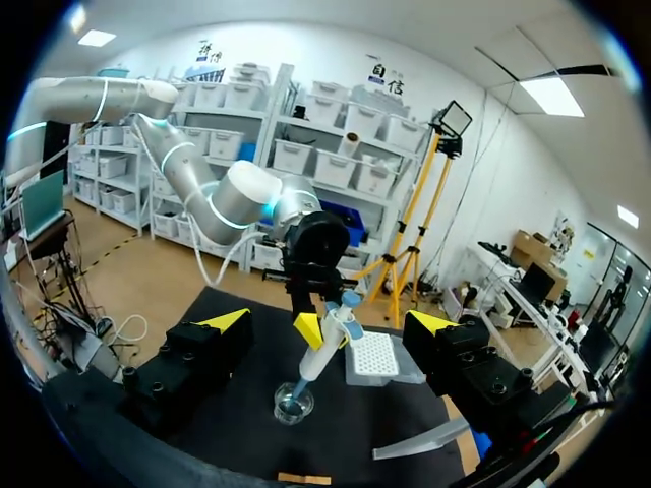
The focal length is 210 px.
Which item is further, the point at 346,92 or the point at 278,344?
the point at 346,92

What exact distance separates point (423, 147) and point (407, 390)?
5.258ft

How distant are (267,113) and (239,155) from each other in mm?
406

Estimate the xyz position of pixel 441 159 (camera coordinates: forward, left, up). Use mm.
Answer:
(1903, -1158, 820)

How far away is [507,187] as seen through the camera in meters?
2.01

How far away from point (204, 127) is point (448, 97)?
2.60 metres

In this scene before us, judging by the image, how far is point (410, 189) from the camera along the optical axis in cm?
151.2

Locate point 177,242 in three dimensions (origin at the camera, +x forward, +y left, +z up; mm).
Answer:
(1789, 1552, -43)

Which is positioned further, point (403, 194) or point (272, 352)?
point (403, 194)

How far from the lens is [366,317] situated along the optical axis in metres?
1.78

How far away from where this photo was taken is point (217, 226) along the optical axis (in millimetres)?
352

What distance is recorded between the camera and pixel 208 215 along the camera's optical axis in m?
0.35

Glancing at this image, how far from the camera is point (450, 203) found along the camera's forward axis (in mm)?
2107

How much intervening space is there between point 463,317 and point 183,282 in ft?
7.63

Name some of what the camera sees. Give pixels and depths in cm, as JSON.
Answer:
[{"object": "pipette", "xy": [329, 345], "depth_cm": 20.2}]

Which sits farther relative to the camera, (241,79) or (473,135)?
(473,135)

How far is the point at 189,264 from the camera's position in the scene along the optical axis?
65.56 inches

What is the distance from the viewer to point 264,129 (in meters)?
1.39
